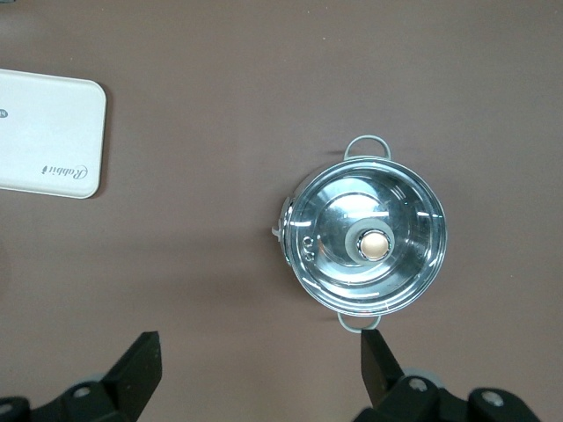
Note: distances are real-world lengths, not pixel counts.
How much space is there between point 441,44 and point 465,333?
546 mm

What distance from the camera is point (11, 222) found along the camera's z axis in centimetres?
66.0

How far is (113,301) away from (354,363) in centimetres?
49.3

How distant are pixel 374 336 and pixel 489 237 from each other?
612 mm

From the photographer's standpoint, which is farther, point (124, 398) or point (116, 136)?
point (116, 136)

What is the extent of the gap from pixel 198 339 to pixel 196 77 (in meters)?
0.503

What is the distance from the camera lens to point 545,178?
62.6 cm

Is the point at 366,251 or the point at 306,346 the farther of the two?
the point at 306,346

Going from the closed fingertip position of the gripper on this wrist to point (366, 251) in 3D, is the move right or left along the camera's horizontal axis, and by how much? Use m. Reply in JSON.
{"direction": "right", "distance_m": 0.122}

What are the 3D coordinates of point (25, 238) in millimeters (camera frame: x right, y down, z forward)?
(-509, 52, 663)

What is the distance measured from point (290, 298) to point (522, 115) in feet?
1.799

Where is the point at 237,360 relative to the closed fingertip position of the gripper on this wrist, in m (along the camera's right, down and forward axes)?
(-0.082, 0.233, 0.509)

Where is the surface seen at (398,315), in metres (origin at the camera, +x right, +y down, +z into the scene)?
(0.221, 0.199, 0.656)

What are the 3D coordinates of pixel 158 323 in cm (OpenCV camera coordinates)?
(-24.7, 22.1, 67.0)

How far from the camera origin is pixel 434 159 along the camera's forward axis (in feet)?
2.063

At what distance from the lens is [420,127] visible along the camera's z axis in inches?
24.58

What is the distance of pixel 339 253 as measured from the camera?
20.45 inches

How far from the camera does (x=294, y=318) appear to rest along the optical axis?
0.662 metres

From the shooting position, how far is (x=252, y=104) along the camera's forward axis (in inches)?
24.75

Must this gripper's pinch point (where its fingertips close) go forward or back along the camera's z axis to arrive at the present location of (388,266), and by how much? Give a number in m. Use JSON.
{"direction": "forward", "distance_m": 0.397}

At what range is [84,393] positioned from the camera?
0.102 meters

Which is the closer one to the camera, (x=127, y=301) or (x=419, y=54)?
(x=419, y=54)

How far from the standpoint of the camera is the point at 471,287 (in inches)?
25.50

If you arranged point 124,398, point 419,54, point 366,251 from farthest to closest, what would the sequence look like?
point 419,54, point 366,251, point 124,398

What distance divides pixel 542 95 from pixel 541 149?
3.86 inches

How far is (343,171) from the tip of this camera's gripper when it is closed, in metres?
0.386

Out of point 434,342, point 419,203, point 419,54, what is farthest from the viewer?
point 434,342
